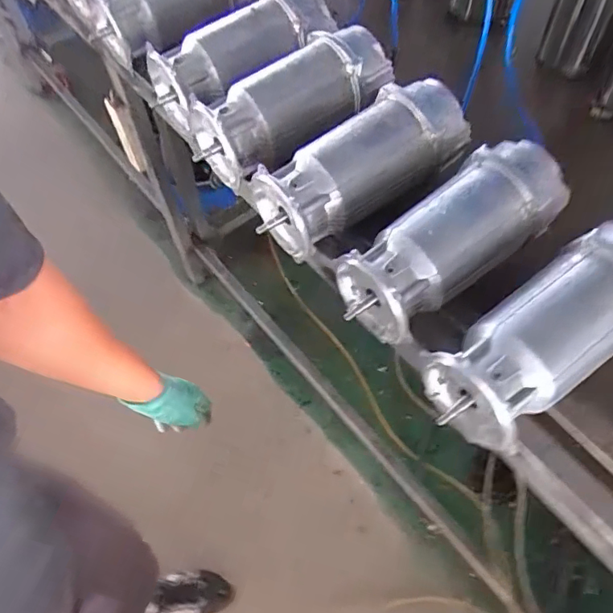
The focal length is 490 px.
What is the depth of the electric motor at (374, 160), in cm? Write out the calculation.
Opposite edges: (258, 231), (455, 96)
Physical size ≈ 33.5 cm
Apparent size = sqrt((455 - 258)^2 + (231 - 96)^2) = 239 px
Distance = focal length * physical size / apparent size = 490 * 33.5 / 239 = 68.7 cm
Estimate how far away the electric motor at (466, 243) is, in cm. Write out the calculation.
Opposite edges: (347, 319), (551, 156)
Physical size ≈ 33.4 cm
Apparent size = sqrt((551 - 347)^2 + (319 - 156)^2) = 261 px
Distance = focal length * physical size / apparent size = 490 * 33.4 / 261 = 62.7 cm
